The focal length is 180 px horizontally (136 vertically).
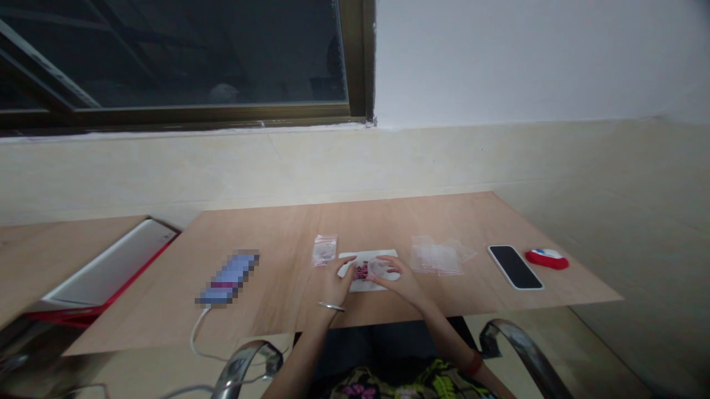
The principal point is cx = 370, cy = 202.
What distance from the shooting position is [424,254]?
1.727 feet

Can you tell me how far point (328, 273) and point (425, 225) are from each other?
0.402 meters

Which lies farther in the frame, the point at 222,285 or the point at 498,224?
the point at 498,224

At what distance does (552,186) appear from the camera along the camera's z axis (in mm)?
725

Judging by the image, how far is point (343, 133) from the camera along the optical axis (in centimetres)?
52.2

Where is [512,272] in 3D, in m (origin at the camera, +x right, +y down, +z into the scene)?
(0.371, 0.243, 0.472)

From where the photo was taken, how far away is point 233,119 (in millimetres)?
477

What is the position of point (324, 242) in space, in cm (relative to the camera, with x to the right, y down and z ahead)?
(-14.5, 17.1, 56.8)

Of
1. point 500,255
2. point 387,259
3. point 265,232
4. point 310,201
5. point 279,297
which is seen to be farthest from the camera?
point 310,201

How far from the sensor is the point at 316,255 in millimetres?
539

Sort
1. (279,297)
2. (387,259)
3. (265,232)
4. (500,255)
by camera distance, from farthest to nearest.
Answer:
(265,232) > (500,255) > (279,297) > (387,259)

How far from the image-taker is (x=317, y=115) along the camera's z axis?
0.486 m

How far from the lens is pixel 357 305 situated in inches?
16.78

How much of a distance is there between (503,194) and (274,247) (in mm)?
945

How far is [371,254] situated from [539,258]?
0.461 meters

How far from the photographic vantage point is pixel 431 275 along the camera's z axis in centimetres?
47.4

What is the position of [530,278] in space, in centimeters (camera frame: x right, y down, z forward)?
(40.9, 25.9, 46.1)

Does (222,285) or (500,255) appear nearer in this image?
(222,285)

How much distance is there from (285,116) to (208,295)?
626mm

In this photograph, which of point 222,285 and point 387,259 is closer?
point 387,259

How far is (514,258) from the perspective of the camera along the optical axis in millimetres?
503

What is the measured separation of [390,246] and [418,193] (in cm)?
35.0

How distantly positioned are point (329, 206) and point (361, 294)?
43.2 cm
